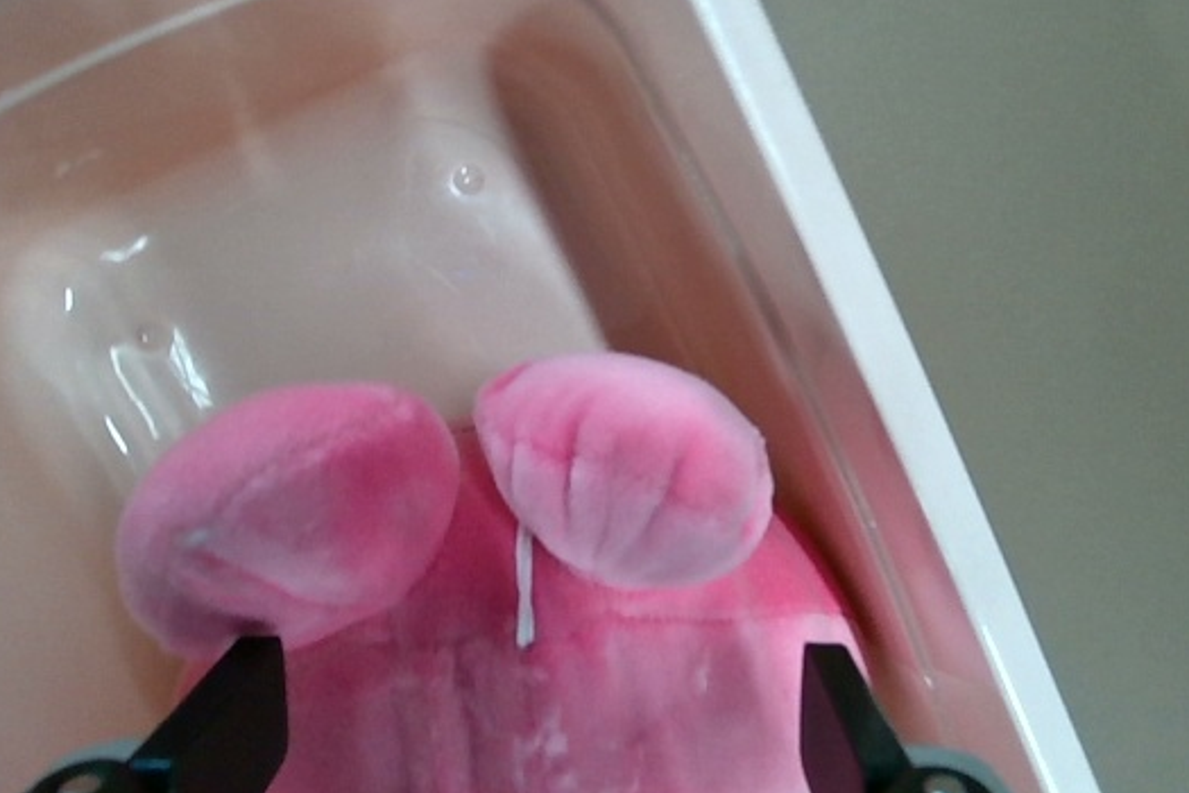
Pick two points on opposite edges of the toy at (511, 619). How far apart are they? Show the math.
Actual size: about 14.4 cm
Opposite edges: (141, 619), (845, 619)
Size in pixels = 845 - 141 = 704 px
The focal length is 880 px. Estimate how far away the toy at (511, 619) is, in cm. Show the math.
Distance from the camera = focal length * actual size / size in pixels = 880 * 14.4 / 704 = 18.0 cm
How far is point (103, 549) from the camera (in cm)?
26.9
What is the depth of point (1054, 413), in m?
0.325
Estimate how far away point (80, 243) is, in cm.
26.6
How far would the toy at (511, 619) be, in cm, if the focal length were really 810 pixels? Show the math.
Distance from the camera = focal length * actual size / size in pixels = 810 * 14.4 / 704 = 16.6 cm
